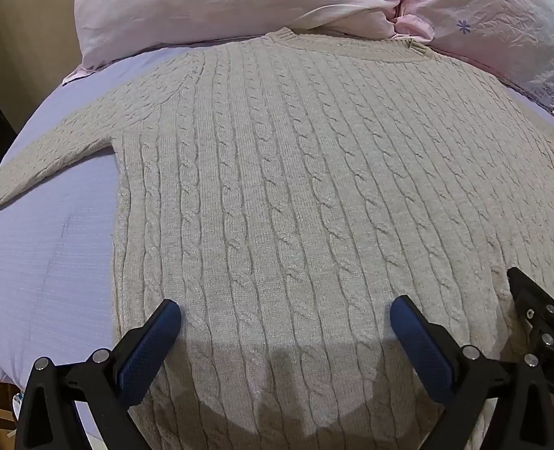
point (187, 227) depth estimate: 135 mm
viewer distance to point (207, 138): 172 mm
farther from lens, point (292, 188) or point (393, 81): Point (393, 81)
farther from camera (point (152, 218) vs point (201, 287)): Point (152, 218)
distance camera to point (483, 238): 120 mm
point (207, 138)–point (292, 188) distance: 77 mm
